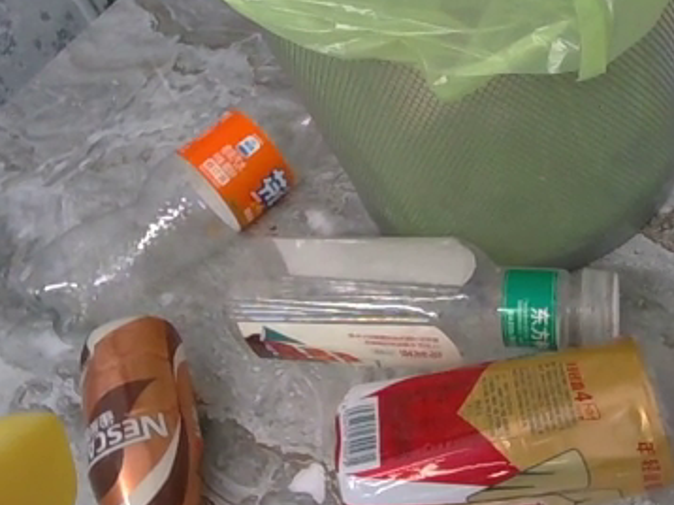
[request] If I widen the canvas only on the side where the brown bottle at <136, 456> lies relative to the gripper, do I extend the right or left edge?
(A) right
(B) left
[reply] B
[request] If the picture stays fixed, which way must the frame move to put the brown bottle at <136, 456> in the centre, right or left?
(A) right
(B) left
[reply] B
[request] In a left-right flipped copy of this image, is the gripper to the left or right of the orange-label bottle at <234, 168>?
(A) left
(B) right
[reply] A
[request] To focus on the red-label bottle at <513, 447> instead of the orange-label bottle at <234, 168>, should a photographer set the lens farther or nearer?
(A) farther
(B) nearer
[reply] B
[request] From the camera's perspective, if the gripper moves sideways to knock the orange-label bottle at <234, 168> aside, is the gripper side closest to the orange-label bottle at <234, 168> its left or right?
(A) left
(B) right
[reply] A
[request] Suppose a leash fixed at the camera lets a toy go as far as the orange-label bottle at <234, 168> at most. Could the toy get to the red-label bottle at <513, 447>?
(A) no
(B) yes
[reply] B
